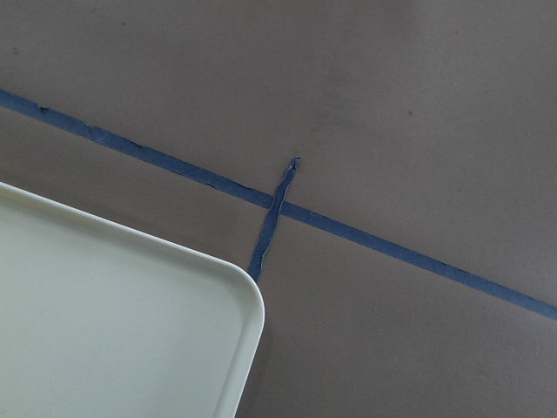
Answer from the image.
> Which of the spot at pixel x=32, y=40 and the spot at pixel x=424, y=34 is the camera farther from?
It would be the spot at pixel x=424, y=34.
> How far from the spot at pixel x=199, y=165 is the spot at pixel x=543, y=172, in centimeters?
Close to 28.7 cm.
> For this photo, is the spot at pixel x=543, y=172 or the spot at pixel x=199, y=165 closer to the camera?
The spot at pixel x=199, y=165, I think.
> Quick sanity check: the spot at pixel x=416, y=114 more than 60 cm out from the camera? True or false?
False
